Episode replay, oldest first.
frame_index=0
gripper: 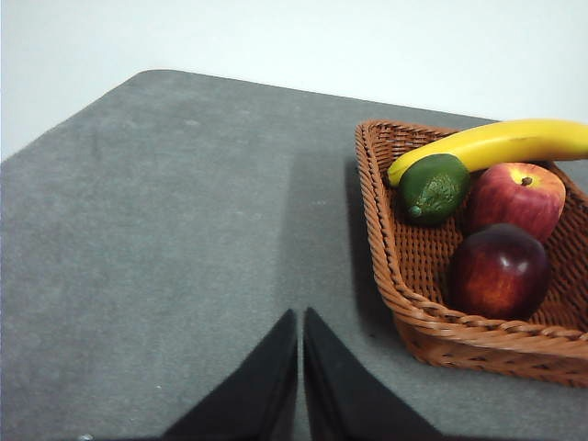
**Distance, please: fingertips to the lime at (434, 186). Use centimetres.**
About 25.5 centimeters

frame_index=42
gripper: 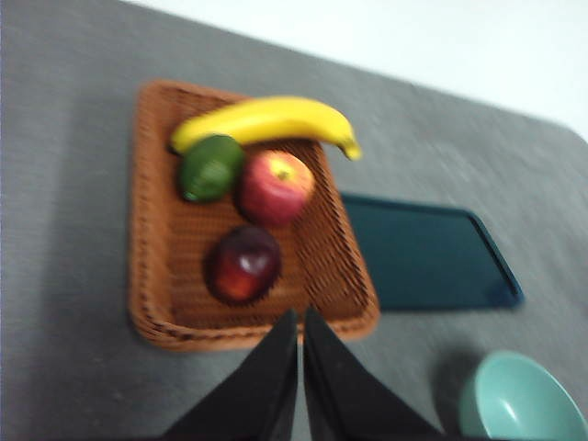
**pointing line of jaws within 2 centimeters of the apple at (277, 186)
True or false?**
False

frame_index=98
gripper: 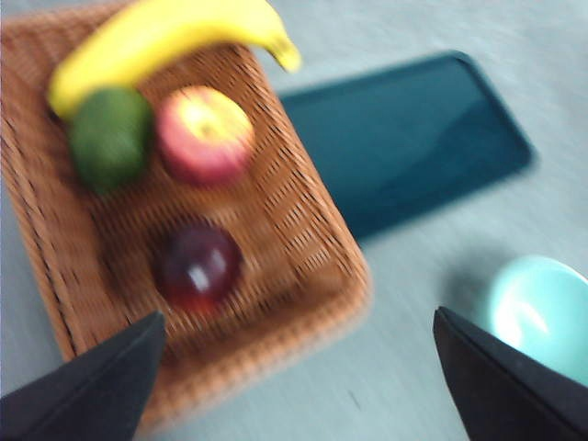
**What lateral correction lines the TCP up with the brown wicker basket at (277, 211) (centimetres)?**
Left by 2.1 centimeters

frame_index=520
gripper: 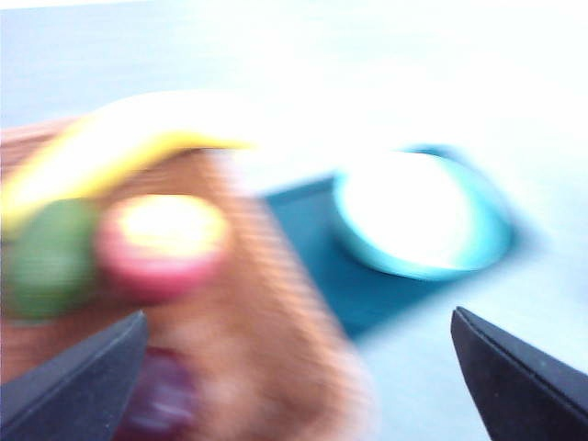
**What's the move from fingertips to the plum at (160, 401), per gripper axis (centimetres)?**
Left by 7.2 centimeters, down by 8.8 centimeters and forward by 6.1 centimeters

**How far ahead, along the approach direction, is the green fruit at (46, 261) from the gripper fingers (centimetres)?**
About 11.9 centimeters

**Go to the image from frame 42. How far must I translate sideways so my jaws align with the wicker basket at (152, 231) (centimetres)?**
Left by 11.5 centimeters

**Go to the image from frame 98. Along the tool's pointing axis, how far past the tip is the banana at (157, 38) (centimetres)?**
About 23.9 centimeters

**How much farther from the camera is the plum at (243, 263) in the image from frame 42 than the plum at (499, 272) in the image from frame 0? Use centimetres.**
6.9 centimeters

